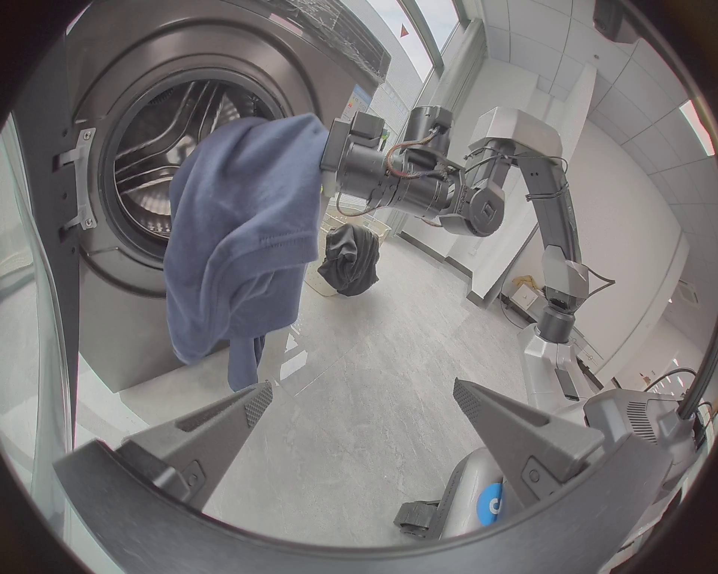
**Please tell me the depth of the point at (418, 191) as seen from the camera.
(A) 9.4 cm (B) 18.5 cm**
B

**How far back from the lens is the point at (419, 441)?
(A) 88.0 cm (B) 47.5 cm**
B

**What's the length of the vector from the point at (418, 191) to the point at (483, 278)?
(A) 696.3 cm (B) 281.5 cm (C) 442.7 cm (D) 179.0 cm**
D

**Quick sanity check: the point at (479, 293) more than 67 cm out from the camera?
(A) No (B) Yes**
B

